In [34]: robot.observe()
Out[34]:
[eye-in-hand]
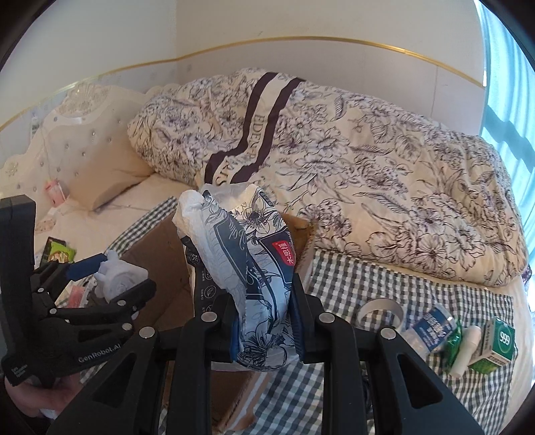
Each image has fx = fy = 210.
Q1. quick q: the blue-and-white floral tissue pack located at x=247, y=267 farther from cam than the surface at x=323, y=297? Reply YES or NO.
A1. NO

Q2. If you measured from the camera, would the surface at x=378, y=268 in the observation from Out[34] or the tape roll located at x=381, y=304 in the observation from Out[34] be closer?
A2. the tape roll located at x=381, y=304 in the observation from Out[34]

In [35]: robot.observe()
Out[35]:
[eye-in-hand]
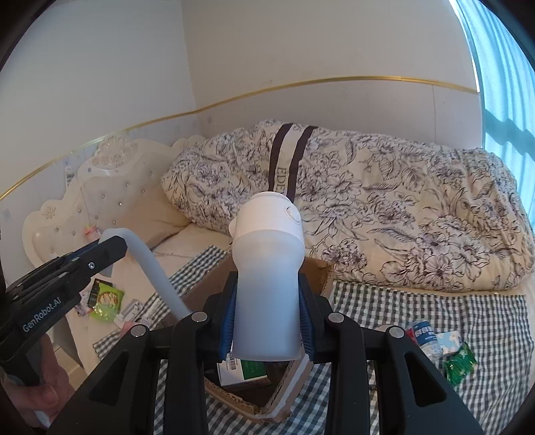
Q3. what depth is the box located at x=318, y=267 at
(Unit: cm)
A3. 36cm

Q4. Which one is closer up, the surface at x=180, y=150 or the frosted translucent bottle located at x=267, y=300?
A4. the frosted translucent bottle located at x=267, y=300

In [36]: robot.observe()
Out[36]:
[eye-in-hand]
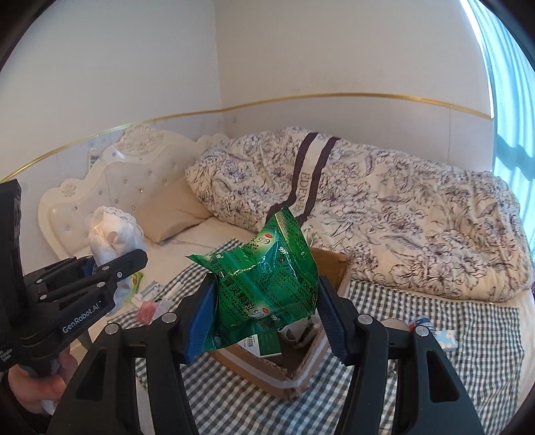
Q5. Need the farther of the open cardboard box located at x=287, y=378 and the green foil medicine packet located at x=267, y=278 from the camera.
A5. the open cardboard box

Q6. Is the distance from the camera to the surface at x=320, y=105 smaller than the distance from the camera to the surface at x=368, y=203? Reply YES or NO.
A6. NO

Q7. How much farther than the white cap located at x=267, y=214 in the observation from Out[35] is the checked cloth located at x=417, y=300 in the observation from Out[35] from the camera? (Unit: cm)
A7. 25cm

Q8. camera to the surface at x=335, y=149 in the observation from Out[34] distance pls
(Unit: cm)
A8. 56cm

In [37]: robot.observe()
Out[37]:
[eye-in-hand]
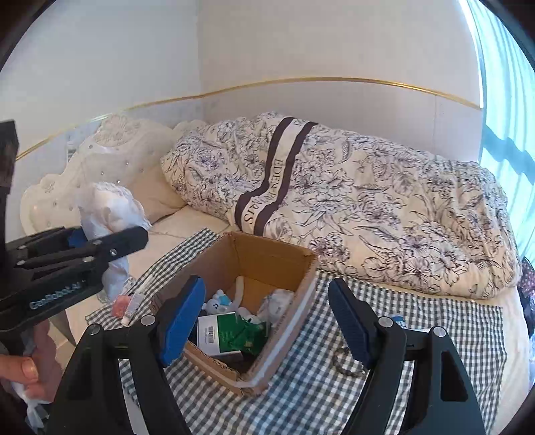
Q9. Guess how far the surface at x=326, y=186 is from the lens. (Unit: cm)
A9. 73cm

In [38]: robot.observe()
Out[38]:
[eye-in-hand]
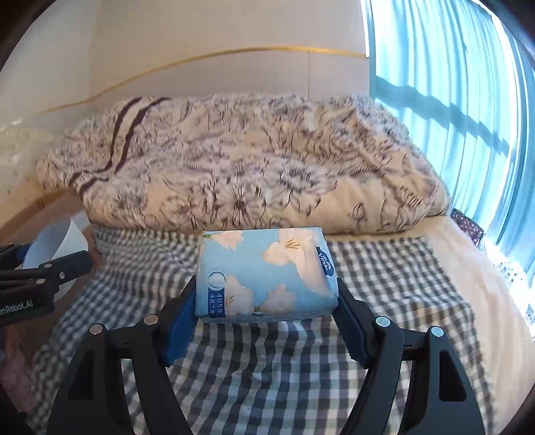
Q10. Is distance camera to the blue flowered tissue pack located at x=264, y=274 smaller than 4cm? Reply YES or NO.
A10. NO

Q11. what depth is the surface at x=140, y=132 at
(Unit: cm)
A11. 59cm

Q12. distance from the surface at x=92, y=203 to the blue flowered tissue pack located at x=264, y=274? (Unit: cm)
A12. 51cm

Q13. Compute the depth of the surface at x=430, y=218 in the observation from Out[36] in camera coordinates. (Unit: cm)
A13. 53cm

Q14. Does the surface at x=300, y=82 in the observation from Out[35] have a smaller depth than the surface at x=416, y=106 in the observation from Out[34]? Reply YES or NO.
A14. NO

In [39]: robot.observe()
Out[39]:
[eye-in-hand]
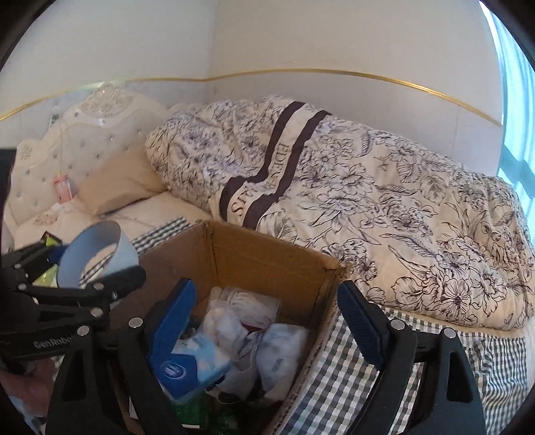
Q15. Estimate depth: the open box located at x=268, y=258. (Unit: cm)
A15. 27cm

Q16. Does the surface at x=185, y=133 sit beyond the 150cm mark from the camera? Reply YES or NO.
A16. NO

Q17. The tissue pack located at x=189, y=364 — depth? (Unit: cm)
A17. 15cm

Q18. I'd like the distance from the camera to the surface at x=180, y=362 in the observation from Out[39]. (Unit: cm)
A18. 15cm

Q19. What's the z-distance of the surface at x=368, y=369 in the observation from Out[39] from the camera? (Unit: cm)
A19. 22cm

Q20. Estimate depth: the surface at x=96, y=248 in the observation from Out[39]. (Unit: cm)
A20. 15cm

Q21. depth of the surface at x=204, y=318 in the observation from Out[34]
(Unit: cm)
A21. 8cm

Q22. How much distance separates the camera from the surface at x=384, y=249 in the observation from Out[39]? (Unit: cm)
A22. 35cm

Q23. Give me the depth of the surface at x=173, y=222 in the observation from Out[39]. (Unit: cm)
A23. 53cm

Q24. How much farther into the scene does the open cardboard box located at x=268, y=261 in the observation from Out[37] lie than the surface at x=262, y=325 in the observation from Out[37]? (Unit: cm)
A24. 14cm

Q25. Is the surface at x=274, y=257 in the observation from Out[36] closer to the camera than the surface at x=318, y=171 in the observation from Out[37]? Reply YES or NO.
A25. YES

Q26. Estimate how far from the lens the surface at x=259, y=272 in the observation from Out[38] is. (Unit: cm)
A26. 10cm

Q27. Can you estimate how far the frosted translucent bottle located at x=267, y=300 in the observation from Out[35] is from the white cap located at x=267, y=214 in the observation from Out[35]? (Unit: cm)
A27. 5cm

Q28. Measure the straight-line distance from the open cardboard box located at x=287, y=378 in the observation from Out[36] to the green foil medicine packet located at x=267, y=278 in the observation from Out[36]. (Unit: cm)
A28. 20cm

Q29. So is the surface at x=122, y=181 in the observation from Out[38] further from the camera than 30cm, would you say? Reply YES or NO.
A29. YES

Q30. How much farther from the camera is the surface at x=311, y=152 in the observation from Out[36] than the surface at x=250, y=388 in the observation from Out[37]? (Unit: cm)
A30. 60cm

